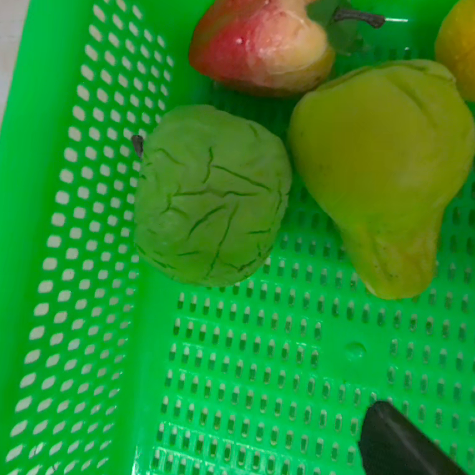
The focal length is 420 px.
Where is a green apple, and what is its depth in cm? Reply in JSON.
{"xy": [211, 195], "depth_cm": 14.5}
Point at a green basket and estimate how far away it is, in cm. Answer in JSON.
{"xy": [49, 47], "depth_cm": 13.9}
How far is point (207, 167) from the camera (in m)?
0.146
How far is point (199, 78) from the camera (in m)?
0.221
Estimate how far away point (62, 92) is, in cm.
14.2
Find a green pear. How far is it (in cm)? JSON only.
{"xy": [383, 170], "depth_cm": 14.2}
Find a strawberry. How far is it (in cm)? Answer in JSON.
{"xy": [263, 23], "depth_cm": 16.9}
